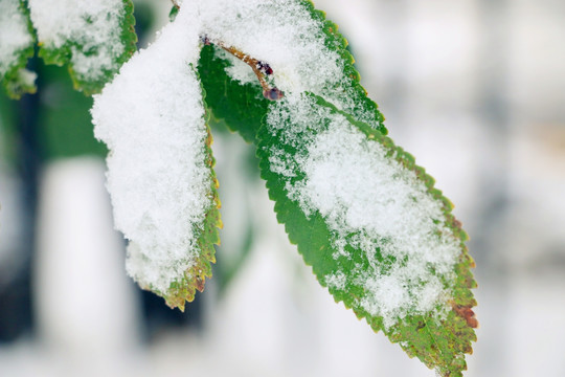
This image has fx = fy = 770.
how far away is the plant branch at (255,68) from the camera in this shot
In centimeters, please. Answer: 13.9 cm
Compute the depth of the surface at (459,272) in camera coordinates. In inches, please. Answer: 4.9 in
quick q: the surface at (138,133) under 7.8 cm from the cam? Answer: no
